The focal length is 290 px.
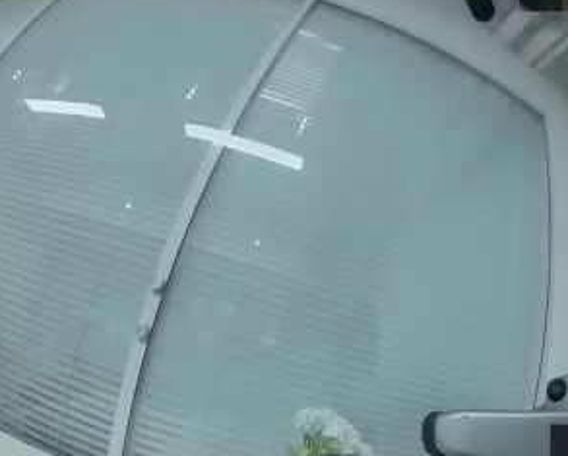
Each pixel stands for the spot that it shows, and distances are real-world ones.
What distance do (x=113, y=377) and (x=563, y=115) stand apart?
2.044 m

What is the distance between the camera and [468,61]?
108.7 centimetres

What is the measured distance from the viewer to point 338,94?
91.1cm

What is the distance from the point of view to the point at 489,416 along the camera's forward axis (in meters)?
0.104

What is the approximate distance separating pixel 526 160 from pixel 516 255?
441mm

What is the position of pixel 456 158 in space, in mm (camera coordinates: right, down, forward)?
(538, -252, 866)

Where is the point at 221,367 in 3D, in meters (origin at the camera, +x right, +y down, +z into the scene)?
(-0.144, 0.293, 0.585)

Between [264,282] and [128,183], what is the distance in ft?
1.402

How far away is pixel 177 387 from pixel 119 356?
0.485 feet

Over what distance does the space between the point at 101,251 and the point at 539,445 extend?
81.1 cm

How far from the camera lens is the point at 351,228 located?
2.405 ft

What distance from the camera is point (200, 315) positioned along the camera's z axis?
0.626m

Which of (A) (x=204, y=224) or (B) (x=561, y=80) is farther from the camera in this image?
(B) (x=561, y=80)

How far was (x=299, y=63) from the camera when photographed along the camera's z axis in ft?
3.120

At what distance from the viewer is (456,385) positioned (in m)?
0.586

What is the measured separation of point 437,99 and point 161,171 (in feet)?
2.982

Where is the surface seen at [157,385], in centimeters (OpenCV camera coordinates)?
(-28.7, 32.1, 56.1)

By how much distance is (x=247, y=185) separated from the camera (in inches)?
29.79

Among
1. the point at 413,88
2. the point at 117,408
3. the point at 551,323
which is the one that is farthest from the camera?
the point at 413,88

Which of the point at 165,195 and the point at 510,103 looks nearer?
the point at 165,195

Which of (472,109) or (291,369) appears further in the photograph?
(472,109)

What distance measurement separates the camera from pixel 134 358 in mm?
572

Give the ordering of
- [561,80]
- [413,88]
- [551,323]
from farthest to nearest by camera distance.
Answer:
[561,80], [413,88], [551,323]
